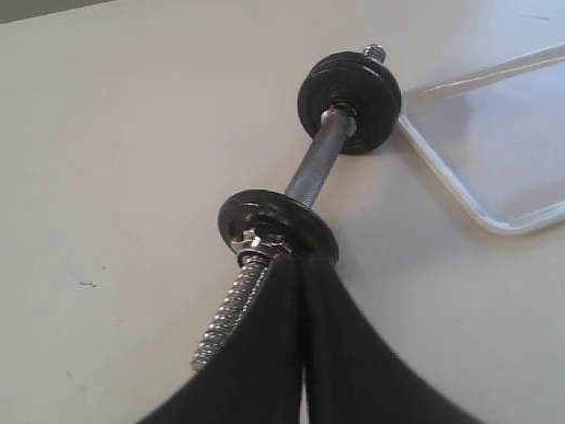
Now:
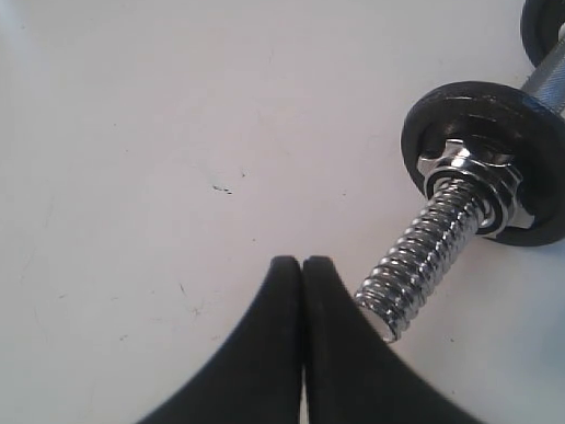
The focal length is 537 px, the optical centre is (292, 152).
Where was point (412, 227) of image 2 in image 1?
[228, 297]
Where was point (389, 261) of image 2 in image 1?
[214, 326]
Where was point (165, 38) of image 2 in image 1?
[11, 145]
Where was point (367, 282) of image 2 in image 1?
[201, 344]
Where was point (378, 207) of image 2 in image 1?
[211, 274]
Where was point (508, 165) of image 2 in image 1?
[282, 243]
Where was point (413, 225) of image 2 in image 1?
[229, 294]
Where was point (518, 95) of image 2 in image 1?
[281, 199]
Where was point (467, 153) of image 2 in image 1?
[258, 238]
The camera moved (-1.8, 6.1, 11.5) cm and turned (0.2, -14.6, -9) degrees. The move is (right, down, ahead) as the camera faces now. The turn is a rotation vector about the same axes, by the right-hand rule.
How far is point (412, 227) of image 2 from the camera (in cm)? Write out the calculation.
In image 1: (228, 297)
Lens distortion: small
With the camera's turn undone = (228, 297) rotated by (-0.2, 14.6, 9) degrees = (343, 298)
Disparity in y = 298 − 227 = 71 px
Pixels from centre = 298 − 152 = 146 px
Depth = (focal length × move down − pixels from centre × move ahead) / disparity = (537 × 6.1 − 146 × 11.5) / 71 = (3275.7 − 1679) / 71 = 1596.7 / 71 = 22.5 cm
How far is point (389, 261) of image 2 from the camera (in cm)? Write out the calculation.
In image 1: (214, 326)
Lens distortion: small
With the camera's turn undone = (214, 326) rotated by (-0.2, 14.6, 9) degrees = (325, 323)
Disparity in x = 325 − 389 = -64 px
Pixels from centre = 325 − 292 = 33 px
Depth = (focal length × move right − pixels from centre × move ahead) / disparity = (537 × (-1.8) − 33 × 11.5) / (-64) = (-966.6 − 379.5) / (-64) = -1346.1 / (-64) = 21.0 cm
